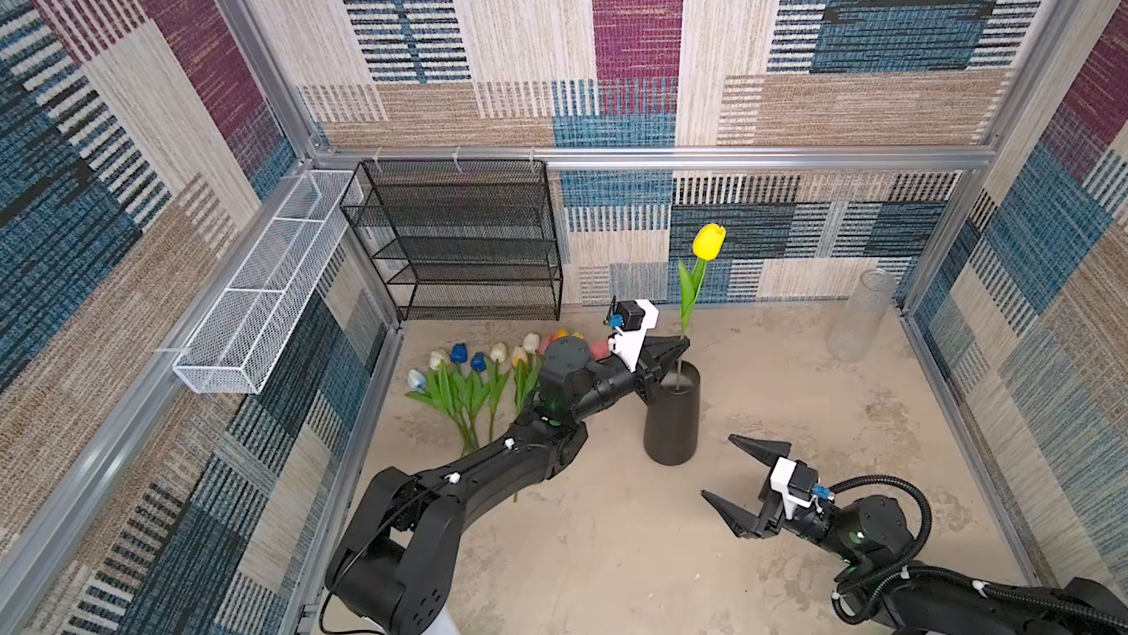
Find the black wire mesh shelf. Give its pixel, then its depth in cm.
(449, 247), 113.9 cm
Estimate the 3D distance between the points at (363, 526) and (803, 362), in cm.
91.3
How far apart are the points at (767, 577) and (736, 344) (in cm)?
49.9
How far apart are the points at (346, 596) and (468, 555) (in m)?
0.421
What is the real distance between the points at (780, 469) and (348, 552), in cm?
44.9
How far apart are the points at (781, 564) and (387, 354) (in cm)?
93.7
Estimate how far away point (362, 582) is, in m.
0.464
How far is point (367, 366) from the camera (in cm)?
116.1
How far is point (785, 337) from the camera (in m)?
1.196
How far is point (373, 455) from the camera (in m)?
1.002
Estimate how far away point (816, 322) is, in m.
1.219
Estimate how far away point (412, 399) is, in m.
1.062
